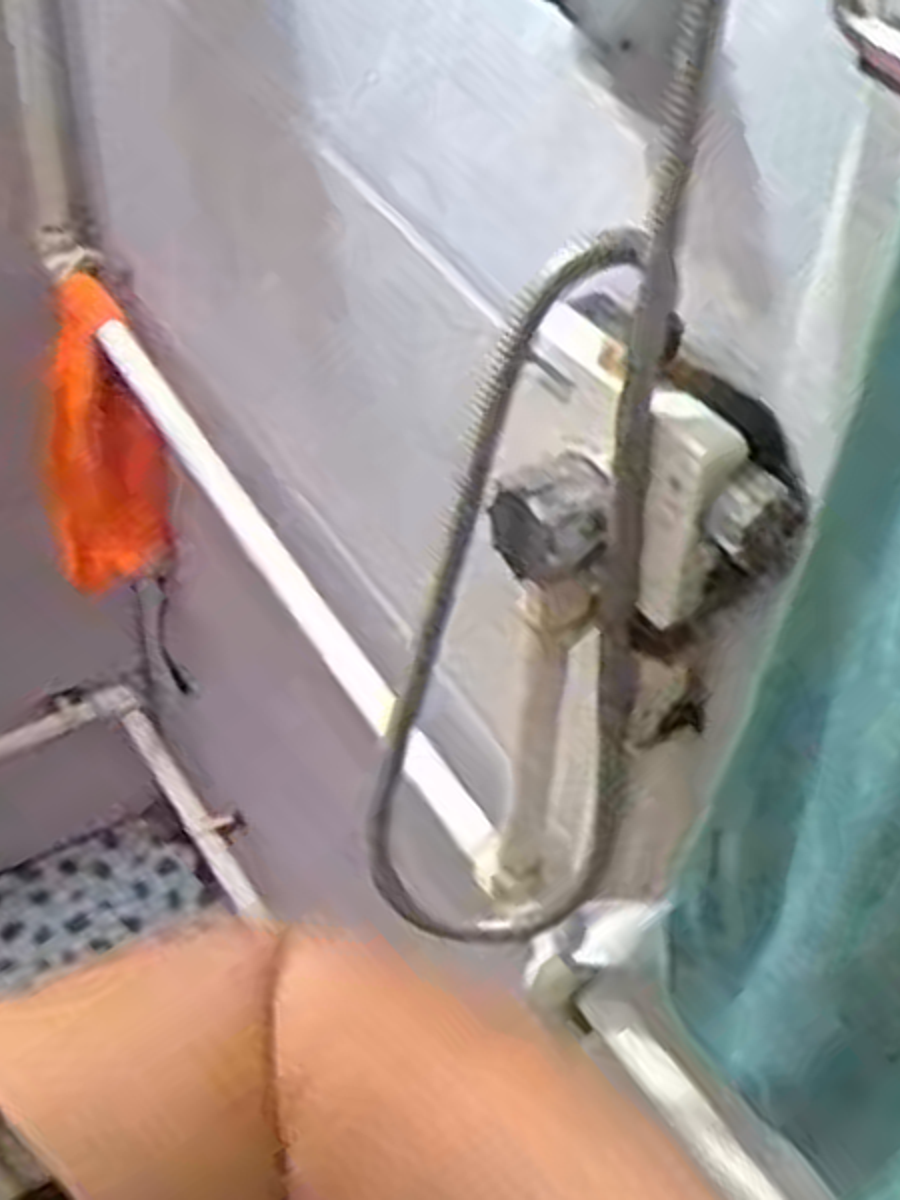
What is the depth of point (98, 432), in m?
1.409
